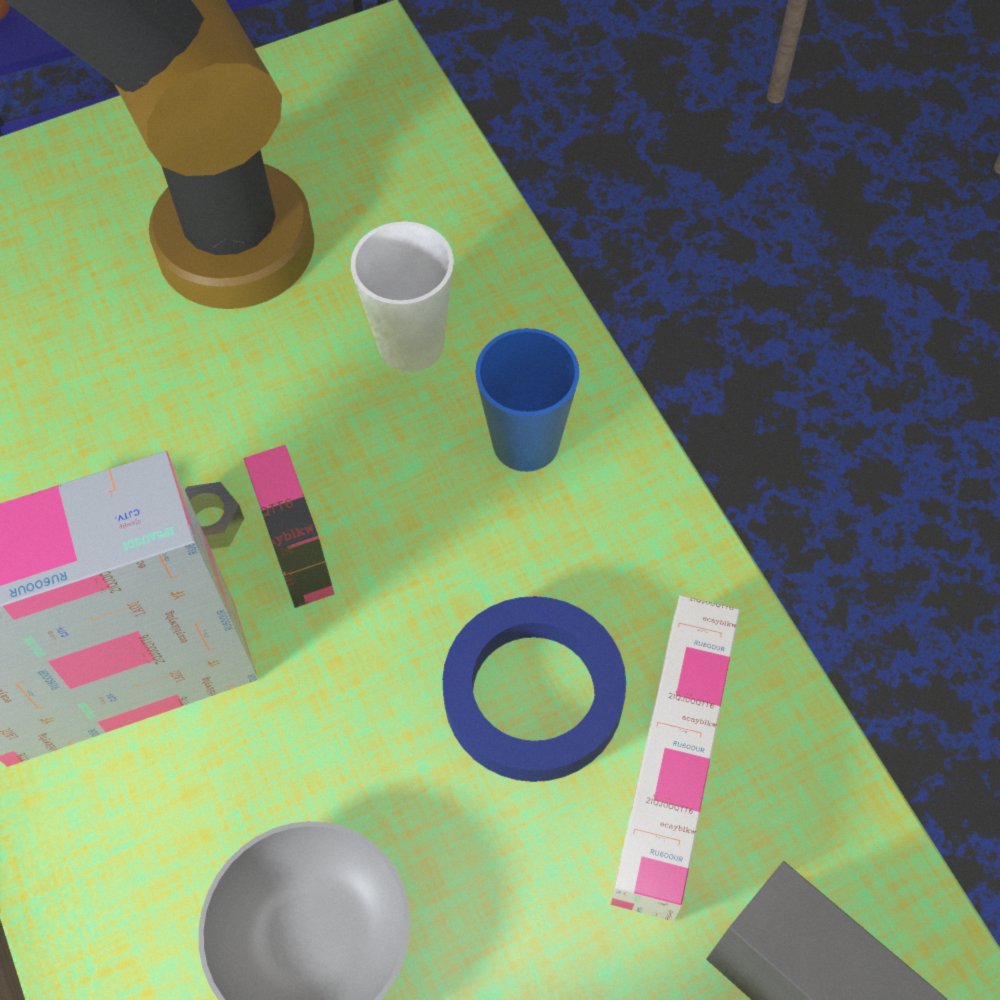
Prompt: Estimate the camera's range to the bowl at (305, 918). Report lengths in m. Leave out the unit.
Response: 0.795

Prompt: Please compare the spot at (834, 77) and the box at (290, 525) and say which is nearer to the camera.
Response: box at (290, 525)

Prompt: Could you tell me how far apart the spot at (50, 734) and the spot at (994, 632) really are? Report lengths in m. Leave out the unit.
Response: 1.358

Prompt: How much distance separates the camera from the nut at (220, 500)? Report lengths in m. Leave out the unit.
Response: 0.911

Prompt: Could you work out the distance between the box at (290, 525) and the nut at (220, 500)? Report lengths in m. Leave out the unit.
Response: 0.109

Prompt: What's the camera-distance offset of the spot at (472, 221) beyond the spot at (74, 726)? Report lengths in m. Leave out the unit.
Response: 0.211

Prompt: Camera distance of the spot at (994, 632)? Report lengths in m. Leave out the unit.
Response: 1.819

